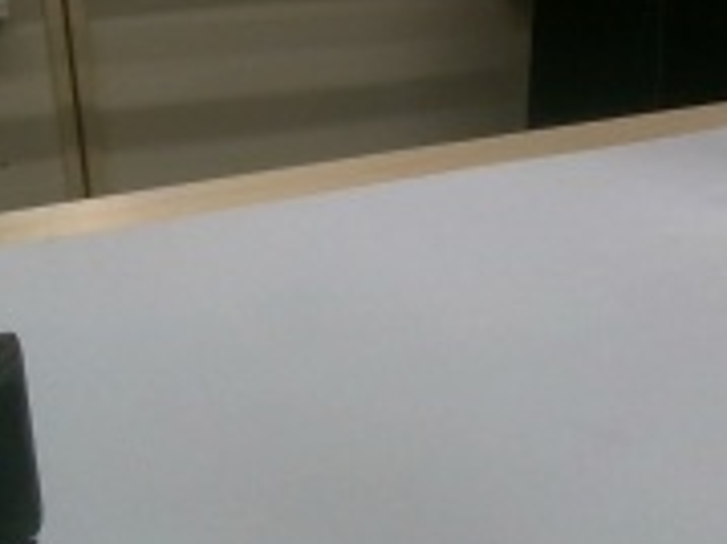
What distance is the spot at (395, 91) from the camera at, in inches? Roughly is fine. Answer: 71
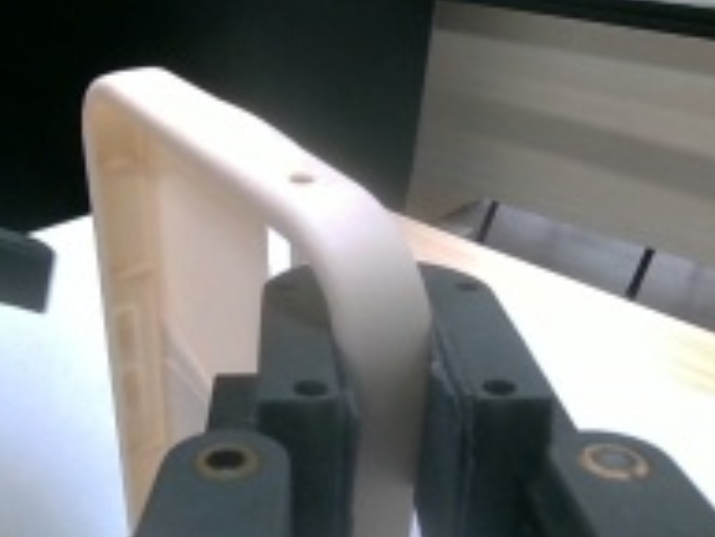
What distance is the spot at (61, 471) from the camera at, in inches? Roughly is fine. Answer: 13
